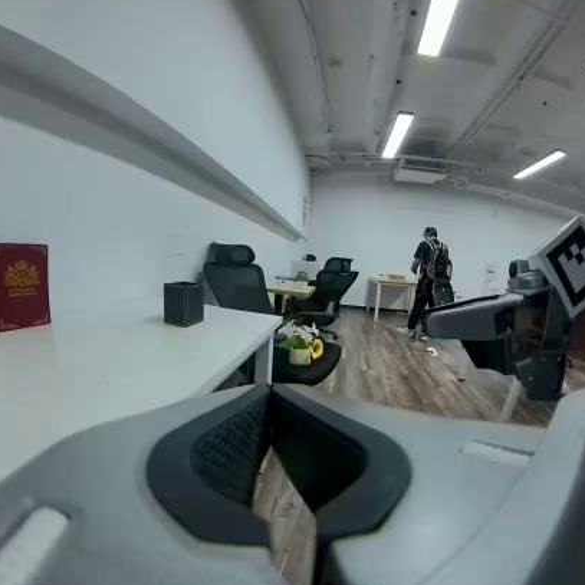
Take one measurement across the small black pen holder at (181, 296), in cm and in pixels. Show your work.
True size ≈ 11.3 cm
Edge pixels: (164, 304), (203, 304)
Apparent size = 203 − 164 = 39 px
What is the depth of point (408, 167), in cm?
350.7
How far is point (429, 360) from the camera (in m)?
2.004
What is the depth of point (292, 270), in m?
3.399
